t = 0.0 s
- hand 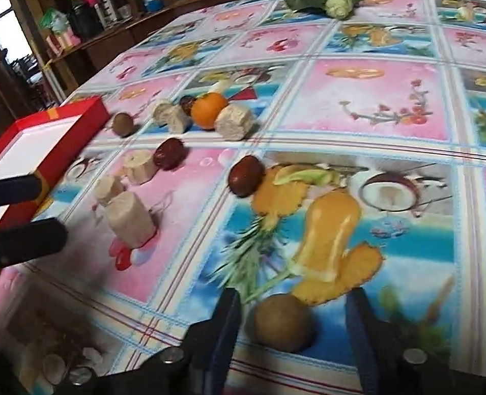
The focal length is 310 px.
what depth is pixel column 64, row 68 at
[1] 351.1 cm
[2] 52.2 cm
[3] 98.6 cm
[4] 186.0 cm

4

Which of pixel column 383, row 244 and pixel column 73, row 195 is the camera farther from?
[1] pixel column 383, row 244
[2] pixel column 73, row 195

2

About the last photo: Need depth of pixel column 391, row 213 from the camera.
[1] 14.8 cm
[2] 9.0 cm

1

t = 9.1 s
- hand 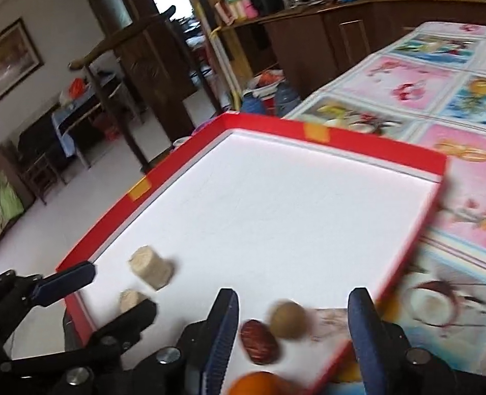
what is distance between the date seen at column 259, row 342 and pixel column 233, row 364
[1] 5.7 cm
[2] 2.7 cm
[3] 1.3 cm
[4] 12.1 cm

2

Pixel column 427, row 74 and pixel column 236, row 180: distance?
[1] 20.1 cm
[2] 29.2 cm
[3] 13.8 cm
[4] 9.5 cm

2

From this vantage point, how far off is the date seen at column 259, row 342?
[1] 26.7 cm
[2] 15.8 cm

2

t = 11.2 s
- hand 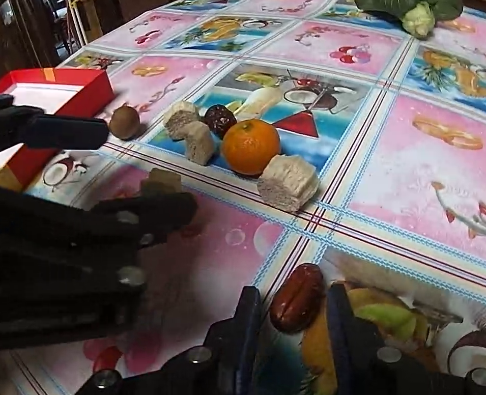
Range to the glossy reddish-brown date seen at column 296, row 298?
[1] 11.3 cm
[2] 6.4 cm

1

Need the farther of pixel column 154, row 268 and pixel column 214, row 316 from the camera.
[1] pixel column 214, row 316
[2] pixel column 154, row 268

2

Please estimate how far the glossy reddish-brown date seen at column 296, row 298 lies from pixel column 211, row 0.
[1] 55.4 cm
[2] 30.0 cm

1

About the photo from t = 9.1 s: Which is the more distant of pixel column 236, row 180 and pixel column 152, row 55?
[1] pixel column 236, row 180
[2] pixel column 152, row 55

2

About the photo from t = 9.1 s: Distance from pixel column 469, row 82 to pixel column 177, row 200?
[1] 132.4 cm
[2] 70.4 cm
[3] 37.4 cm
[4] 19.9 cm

3

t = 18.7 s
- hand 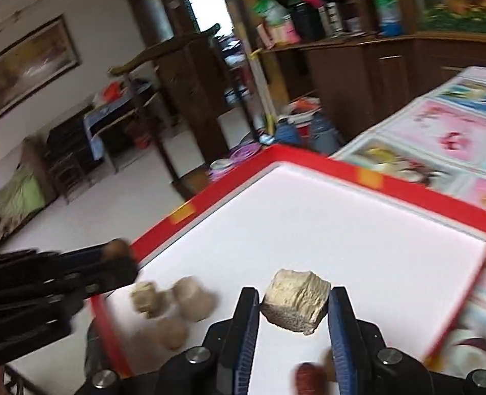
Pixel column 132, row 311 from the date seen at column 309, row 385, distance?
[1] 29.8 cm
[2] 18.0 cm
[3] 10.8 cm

2

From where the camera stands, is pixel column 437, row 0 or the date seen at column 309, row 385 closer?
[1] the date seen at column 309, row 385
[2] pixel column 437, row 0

1

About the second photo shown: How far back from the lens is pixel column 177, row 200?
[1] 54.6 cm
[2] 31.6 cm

2

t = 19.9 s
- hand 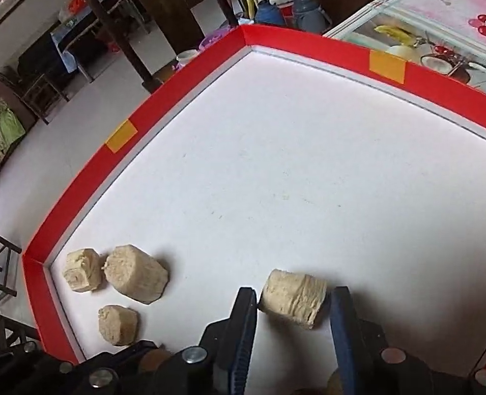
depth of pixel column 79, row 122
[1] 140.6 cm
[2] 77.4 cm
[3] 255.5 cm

3

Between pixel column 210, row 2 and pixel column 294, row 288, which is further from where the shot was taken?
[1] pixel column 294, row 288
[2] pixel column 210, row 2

2

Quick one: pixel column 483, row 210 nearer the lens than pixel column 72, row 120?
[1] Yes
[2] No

1

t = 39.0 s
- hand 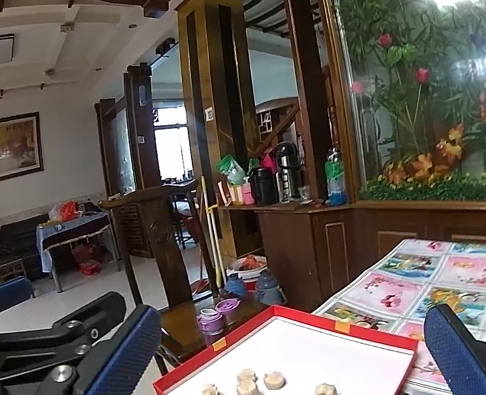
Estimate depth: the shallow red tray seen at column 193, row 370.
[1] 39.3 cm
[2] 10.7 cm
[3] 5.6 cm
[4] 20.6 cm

1

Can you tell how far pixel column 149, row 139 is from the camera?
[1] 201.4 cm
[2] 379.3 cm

2

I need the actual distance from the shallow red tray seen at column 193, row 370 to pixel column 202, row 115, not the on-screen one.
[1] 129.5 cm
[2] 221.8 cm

2

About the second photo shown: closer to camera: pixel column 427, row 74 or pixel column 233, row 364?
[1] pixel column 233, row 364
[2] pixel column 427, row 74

1

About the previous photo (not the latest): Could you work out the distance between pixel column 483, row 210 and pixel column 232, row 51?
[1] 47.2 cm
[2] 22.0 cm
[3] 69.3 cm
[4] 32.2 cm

2

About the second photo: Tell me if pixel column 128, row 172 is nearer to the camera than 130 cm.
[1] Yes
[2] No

2

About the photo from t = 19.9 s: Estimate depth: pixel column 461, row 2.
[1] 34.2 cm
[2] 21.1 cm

2

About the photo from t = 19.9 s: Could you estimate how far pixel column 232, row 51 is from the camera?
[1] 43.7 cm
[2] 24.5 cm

2

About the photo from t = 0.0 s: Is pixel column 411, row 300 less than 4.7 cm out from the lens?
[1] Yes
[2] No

2

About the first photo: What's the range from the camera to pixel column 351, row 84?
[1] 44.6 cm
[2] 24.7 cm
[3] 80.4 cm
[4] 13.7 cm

2

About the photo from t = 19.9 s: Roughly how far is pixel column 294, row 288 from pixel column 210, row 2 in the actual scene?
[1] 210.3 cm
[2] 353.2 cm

2

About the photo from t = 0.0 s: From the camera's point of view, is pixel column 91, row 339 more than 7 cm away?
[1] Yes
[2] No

1

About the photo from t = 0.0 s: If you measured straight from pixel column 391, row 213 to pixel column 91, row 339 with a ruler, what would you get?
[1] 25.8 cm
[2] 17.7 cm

2

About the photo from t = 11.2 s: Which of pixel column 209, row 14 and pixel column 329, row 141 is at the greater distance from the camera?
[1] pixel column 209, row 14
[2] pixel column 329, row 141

1

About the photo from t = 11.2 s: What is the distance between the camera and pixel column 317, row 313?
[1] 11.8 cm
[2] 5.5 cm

1

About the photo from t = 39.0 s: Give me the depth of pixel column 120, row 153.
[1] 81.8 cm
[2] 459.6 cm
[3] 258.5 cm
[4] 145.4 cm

2

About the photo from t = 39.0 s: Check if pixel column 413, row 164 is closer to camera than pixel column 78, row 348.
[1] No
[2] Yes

1

